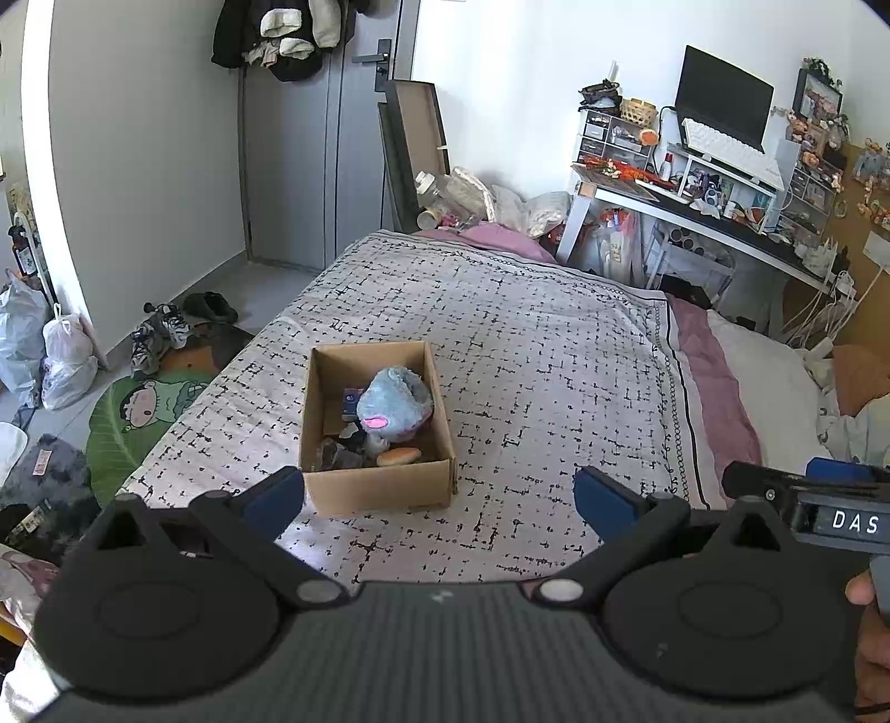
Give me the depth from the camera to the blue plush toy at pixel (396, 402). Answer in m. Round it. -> About 0.44 metres.
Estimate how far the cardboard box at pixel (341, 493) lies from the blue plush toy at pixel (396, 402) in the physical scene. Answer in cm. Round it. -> About 11 centimetres, straight-line.
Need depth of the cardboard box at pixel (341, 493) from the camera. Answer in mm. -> I'd estimate 385 millimetres.
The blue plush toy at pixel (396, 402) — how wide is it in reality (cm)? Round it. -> Probably around 7 centimetres.
